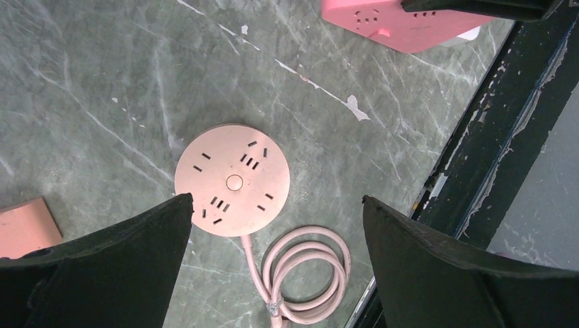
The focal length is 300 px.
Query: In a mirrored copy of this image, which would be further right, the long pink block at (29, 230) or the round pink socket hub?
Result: the long pink block
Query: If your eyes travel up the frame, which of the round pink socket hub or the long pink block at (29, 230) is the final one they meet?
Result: the round pink socket hub
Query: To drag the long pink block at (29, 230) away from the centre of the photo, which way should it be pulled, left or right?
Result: left
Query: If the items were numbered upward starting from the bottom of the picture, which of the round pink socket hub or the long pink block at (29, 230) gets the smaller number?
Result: the long pink block
